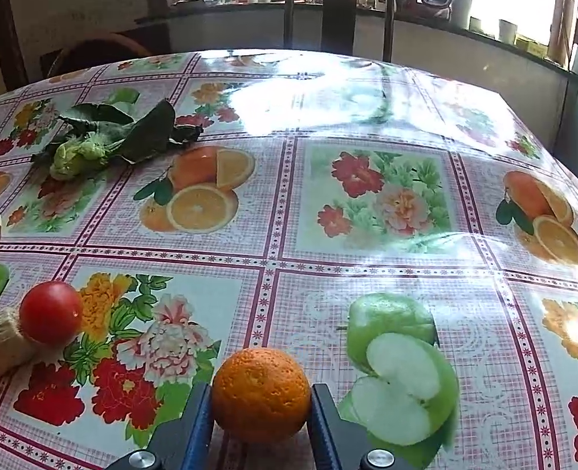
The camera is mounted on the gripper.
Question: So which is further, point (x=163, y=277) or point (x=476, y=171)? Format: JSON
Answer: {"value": "point (x=476, y=171)"}

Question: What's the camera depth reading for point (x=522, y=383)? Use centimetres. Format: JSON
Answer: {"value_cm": 11.4}

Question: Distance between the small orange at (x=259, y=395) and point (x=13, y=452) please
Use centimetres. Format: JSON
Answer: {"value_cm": 12.0}

